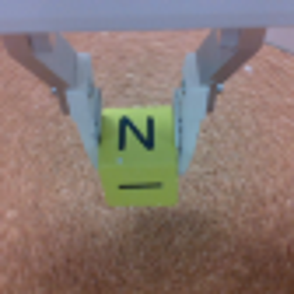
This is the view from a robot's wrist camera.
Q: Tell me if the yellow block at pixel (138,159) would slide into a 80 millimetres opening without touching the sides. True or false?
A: true
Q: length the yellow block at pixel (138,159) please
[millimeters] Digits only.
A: 49
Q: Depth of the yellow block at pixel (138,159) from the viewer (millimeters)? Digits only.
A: 163
